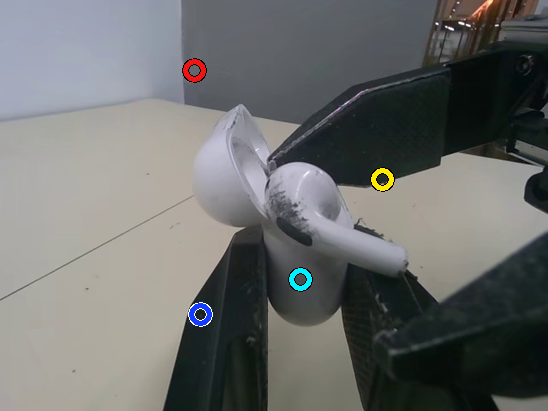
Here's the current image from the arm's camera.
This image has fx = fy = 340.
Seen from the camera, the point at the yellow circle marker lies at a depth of 3.5 in.
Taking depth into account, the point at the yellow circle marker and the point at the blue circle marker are 2.3 in apart.
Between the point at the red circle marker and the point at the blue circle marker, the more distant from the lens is the point at the red circle marker.
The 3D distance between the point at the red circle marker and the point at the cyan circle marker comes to 33.9 in.
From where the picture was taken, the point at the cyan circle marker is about 2.8 in away.
